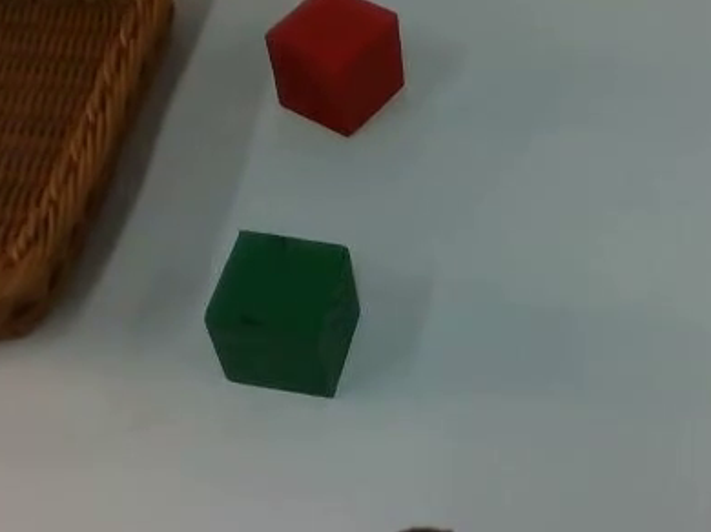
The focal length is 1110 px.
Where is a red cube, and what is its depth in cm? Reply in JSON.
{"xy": [336, 55], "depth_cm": 55.1}
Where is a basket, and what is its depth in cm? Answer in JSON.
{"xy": [135, 92], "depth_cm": 56.2}
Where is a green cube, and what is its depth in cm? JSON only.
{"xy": [283, 310], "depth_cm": 45.4}
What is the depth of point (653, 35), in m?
0.621
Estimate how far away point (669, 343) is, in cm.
49.3
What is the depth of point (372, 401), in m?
0.482
